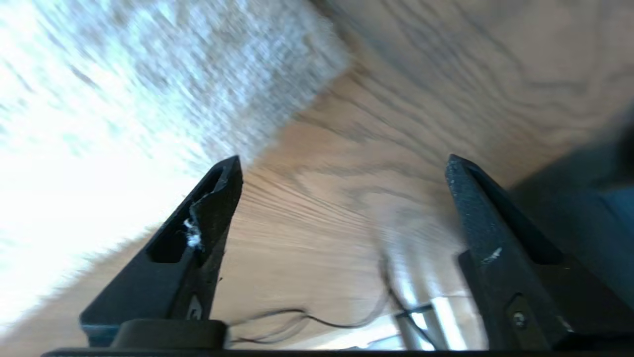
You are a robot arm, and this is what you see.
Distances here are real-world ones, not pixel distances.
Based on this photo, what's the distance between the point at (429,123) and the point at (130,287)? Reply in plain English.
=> The distance from the point at (429,123) to the point at (130,287) is 220 mm.
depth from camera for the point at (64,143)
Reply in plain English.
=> The camera sees the point at (64,143) at a depth of 145 mm.
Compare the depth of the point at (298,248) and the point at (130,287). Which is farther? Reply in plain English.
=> In terms of distance to the camera, between the point at (298,248) and the point at (130,287) the larger belongs to the point at (298,248).
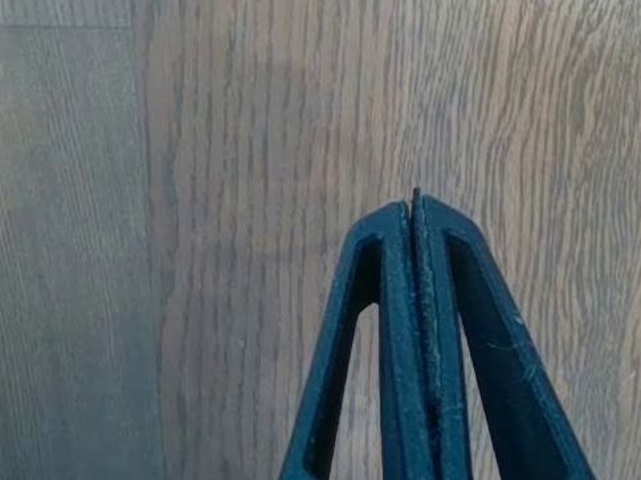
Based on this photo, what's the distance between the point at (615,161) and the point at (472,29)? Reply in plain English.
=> The distance from the point at (615,161) to the point at (472,29) is 98 mm.
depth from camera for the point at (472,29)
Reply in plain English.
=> The camera sees the point at (472,29) at a depth of 406 mm.
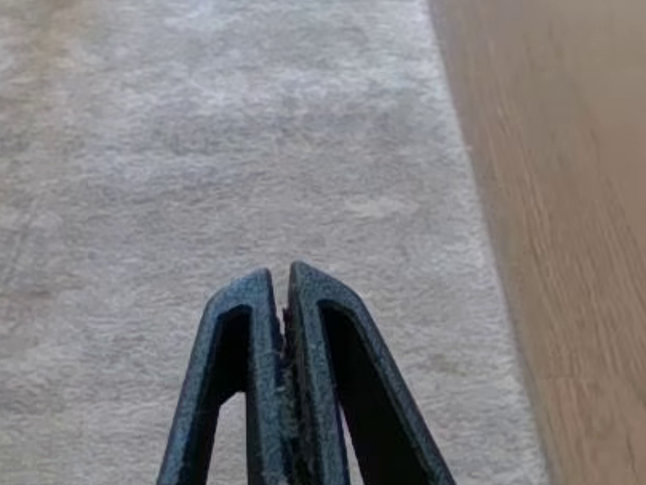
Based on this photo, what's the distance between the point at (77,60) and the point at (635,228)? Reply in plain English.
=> The distance from the point at (77,60) to the point at (635,228) is 622 mm.
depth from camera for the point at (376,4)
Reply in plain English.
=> The camera sees the point at (376,4) at a depth of 1287 mm.
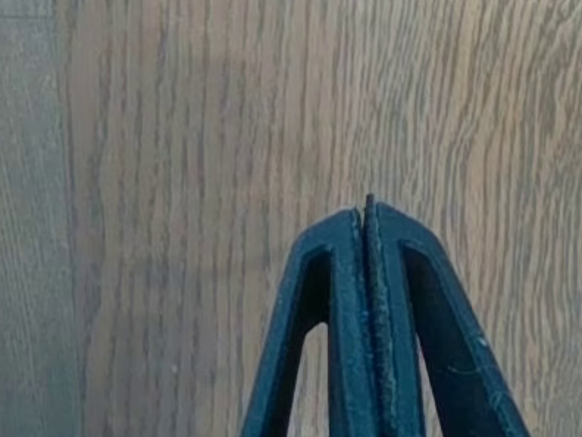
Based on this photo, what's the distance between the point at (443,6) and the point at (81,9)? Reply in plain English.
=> The distance from the point at (443,6) to the point at (81,9) is 155 mm.
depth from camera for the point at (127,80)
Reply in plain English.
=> The camera sees the point at (127,80) at a depth of 423 mm.
